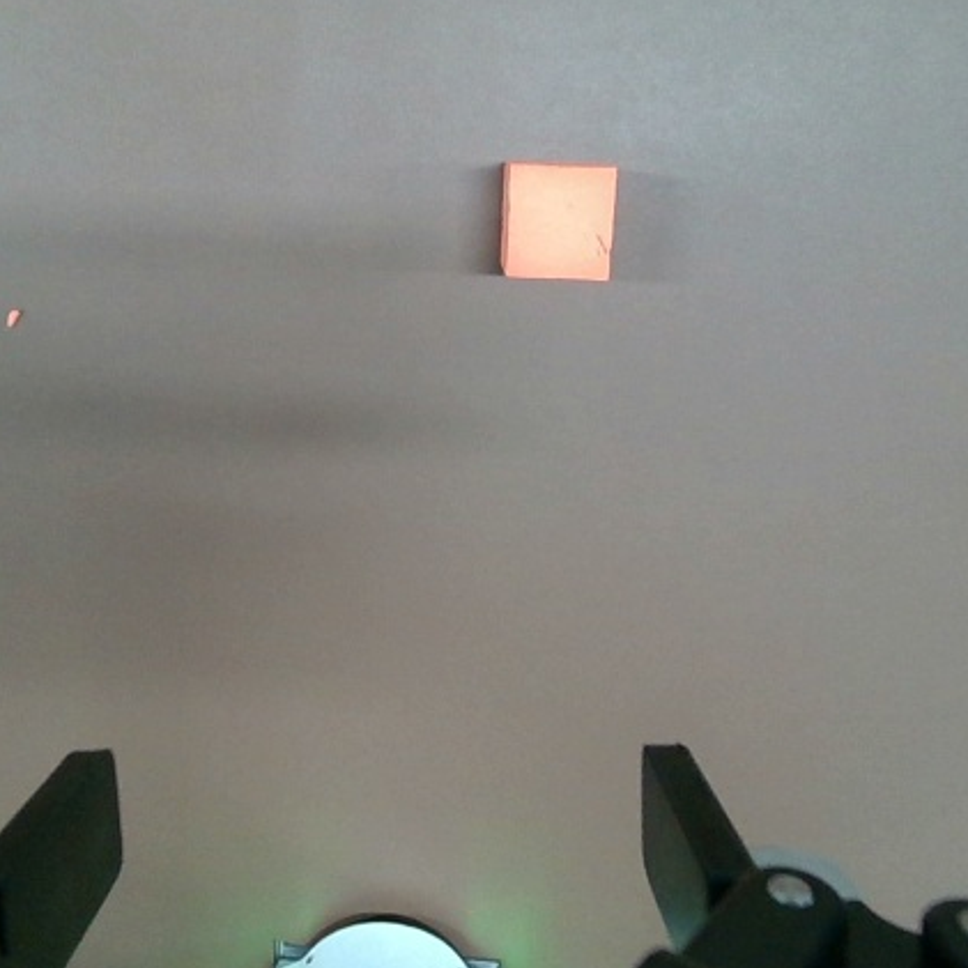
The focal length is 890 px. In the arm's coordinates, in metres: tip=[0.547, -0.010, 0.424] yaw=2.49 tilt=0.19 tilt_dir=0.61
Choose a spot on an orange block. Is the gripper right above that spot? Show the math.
Orange block: at (557, 224)
Where the gripper would land: (453, 334)
Gap right in the image ≈ 0.060 m
Gap up in the image ≈ 0.072 m
Image right, in the arm's axes = (cos(yaw), sin(yaw)) = (cos(2.49), sin(2.49)) = (-0.795, 0.606)
Image up, in the arm's axes = (-sin(yaw), cos(yaw)) = (-0.606, -0.795)
Move = gap right × image right + gap up × image up = 0.060 × (-0.795, 0.606) + 0.072 × (-0.606, -0.795) = (-0.091, -0.021) m
Goal = tip + move = (0.547, -0.010) + (-0.091, -0.021) = (0.456, -0.031) m
Distance to move = √((-0.091)² + (-0.021)²) = 0.093 m
Lined up (within 0.02 m)? 0.093 ≥ 0.02, so no
